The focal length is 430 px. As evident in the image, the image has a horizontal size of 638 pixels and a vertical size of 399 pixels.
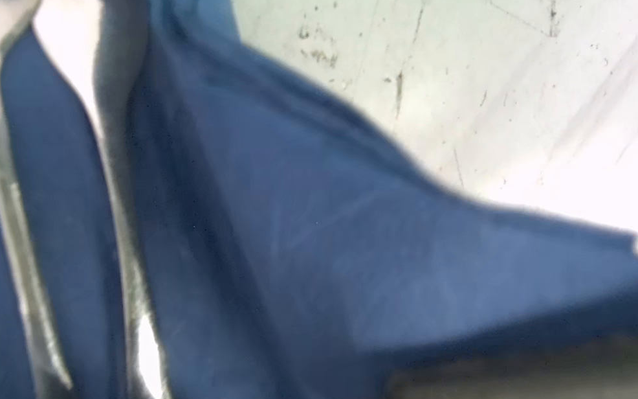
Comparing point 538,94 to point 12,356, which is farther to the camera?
point 538,94

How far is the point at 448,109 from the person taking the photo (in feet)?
0.542

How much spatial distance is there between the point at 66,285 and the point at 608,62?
0.857 ft

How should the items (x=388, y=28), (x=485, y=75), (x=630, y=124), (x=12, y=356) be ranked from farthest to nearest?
(x=630, y=124) → (x=485, y=75) → (x=388, y=28) → (x=12, y=356)

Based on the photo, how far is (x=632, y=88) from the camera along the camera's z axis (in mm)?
271

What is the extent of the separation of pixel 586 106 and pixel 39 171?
238 millimetres

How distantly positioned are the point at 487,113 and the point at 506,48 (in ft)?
0.080

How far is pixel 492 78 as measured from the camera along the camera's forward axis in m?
0.182

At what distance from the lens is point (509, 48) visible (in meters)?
0.188

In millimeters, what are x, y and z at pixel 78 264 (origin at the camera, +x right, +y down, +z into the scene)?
(-49, 12, 81)

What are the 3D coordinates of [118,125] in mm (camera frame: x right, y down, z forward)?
(-42, -14, 87)

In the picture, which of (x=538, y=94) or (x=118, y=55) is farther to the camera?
(x=538, y=94)

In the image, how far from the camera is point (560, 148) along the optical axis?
222 millimetres

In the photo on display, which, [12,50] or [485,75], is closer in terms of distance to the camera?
[12,50]

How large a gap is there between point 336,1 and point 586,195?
0.176 meters

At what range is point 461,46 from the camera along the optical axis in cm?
16.8

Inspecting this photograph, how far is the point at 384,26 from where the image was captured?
0.142 metres

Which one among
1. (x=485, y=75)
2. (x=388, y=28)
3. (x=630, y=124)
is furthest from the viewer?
(x=630, y=124)

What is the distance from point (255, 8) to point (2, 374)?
0.310ft

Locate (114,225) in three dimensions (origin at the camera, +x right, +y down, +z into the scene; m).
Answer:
(-0.043, 0.005, 0.086)

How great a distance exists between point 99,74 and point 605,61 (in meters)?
0.241

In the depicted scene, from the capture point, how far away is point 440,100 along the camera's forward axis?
16.2cm

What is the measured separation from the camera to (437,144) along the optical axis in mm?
162
